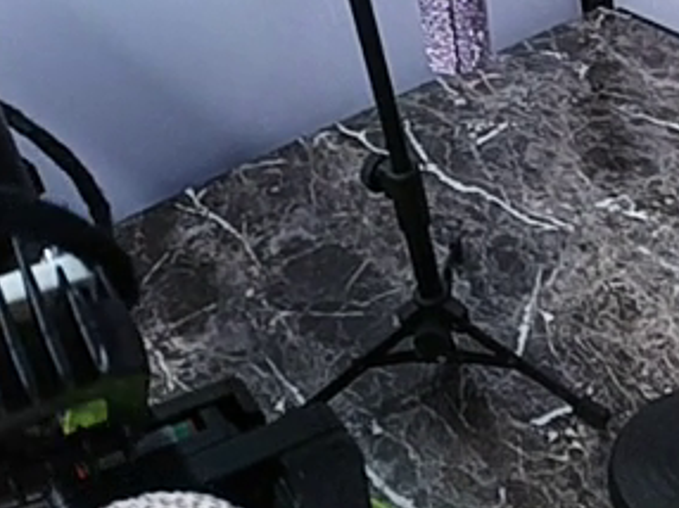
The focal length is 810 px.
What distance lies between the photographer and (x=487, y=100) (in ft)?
2.518

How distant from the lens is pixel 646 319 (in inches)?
20.19

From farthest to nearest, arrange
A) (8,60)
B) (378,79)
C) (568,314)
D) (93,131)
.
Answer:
1. (93,131)
2. (8,60)
3. (568,314)
4. (378,79)

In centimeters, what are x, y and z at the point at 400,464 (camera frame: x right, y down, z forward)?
(3.7, 12.6, 47.7)

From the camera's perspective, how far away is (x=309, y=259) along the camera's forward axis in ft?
2.128

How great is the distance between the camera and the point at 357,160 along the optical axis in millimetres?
740

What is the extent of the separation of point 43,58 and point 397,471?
0.486 metres

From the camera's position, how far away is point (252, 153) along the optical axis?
0.838m

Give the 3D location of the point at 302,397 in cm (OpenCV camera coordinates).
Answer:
(-2.4, 9.5, 53.6)

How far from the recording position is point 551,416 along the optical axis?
0.475 m

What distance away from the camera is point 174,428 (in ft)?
0.604

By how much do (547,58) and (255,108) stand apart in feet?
1.004

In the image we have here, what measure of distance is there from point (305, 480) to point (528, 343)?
37.3cm

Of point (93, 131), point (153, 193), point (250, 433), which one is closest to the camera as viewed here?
point (250, 433)

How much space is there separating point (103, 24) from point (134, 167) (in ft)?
0.491

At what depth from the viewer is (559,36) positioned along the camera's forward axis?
834 mm

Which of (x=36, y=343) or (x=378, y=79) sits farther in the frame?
(x=378, y=79)

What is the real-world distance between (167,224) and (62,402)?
0.637m

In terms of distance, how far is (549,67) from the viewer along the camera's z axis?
0.791 meters

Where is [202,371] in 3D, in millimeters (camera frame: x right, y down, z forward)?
(-98, 85, 577)

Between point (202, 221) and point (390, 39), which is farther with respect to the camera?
point (390, 39)

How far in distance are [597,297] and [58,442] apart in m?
0.467

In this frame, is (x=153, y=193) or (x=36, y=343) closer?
(x=36, y=343)
